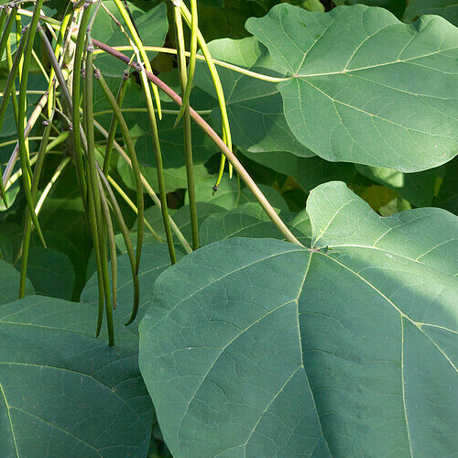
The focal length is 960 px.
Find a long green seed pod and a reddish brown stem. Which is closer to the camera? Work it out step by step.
Long green seed pod: pixel (96, 196), depth ≈ 71.9 cm
Reddish brown stem: pixel (209, 134), depth ≈ 81.0 cm
Comparison: 71.9 < 81.0
Answer: long green seed pod
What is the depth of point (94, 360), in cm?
75.0
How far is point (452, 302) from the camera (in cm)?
73.1
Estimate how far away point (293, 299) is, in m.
0.740
